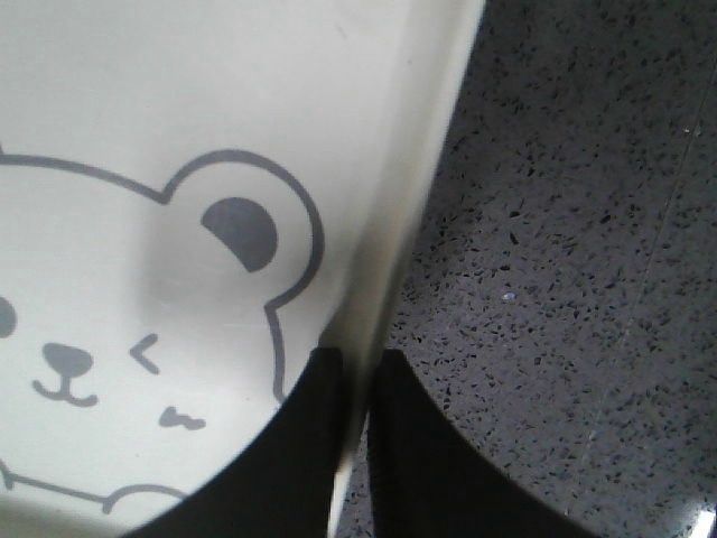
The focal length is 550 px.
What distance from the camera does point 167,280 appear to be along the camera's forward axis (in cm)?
12.9

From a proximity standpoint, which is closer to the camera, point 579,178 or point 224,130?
point 224,130

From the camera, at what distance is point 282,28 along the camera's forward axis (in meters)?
0.117

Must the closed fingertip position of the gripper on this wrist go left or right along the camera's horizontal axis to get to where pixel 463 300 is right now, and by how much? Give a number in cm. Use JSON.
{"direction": "right", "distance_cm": 4.0}

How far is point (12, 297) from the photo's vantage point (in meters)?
0.132

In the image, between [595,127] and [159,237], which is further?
[595,127]

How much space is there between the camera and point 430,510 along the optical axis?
6.3cm

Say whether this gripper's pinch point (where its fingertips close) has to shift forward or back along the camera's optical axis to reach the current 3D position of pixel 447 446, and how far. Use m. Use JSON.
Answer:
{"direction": "back", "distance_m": 0.040}

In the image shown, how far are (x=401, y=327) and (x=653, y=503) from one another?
0.117 m

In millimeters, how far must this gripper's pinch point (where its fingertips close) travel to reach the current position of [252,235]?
42

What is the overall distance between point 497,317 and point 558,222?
0.042 meters

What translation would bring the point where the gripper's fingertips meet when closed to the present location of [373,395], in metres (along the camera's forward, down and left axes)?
(-0.022, -0.005, -0.002)

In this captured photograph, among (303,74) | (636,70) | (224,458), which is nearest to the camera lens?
(303,74)

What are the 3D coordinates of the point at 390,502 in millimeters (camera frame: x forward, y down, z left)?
(74, 33, -4)

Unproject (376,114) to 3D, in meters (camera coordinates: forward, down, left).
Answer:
(0.121, -0.030, -0.004)

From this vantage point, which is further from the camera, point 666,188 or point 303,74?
point 666,188

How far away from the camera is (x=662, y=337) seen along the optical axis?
8.22 inches

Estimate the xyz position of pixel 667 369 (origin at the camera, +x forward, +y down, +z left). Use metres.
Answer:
(0.210, 0.044, -0.115)

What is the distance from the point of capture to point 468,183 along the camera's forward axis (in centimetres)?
21.0

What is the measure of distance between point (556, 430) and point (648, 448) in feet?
0.113

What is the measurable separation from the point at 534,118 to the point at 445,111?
3.73 inches

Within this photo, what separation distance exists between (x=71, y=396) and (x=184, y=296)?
0.133ft

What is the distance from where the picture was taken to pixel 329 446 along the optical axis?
81mm

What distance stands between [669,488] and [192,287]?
0.196 metres

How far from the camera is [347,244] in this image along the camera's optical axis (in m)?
0.125

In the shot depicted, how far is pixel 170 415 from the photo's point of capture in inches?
5.42

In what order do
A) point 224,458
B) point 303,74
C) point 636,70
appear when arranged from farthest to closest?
point 636,70
point 224,458
point 303,74
